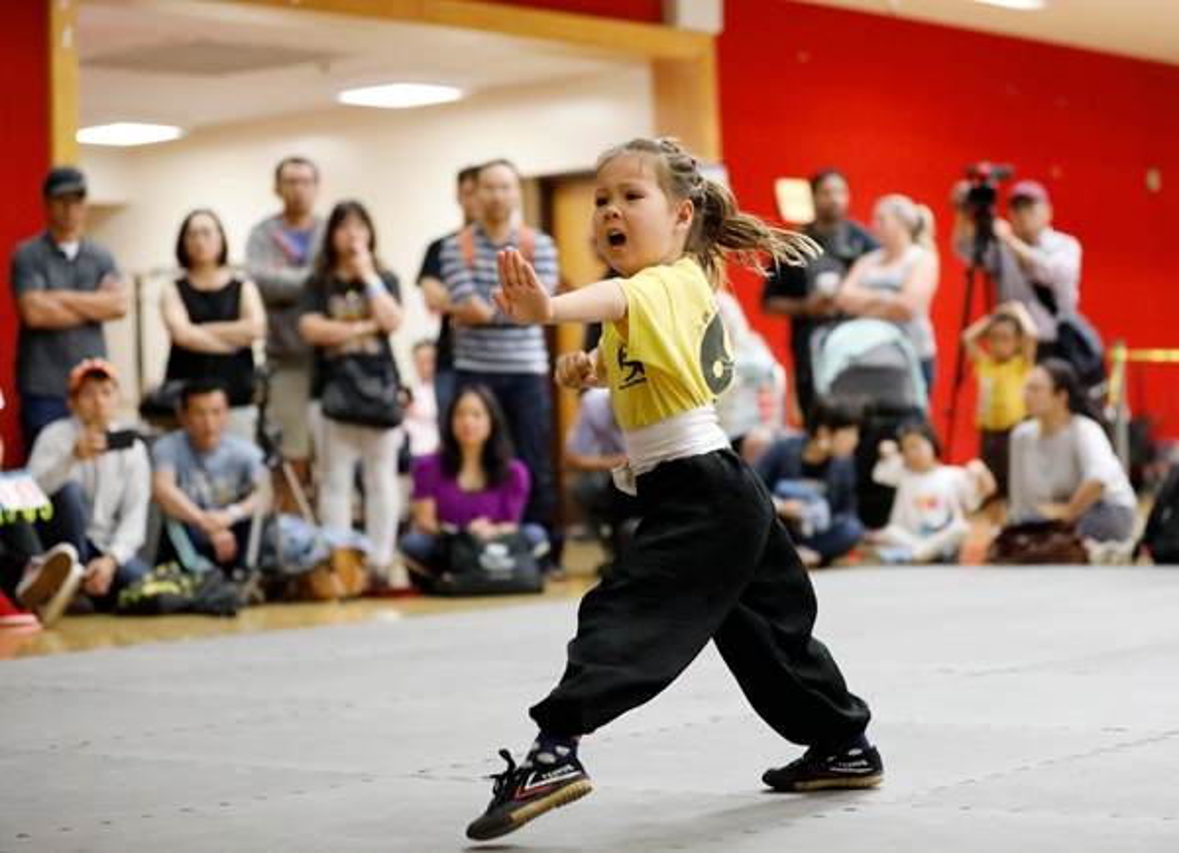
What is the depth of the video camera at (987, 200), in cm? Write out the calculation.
Opposite edges: (1000, 164), (977, 240)
Actual size ~ 37.2 cm
Apparent size = sqrt((1000 - 977)**2 + (240 - 164)**2) = 79 px
Focal length ~ 3090 px
Distance = focal length * actual size / apparent size = 3090 * 37.2 / 79 = 1455.0 cm
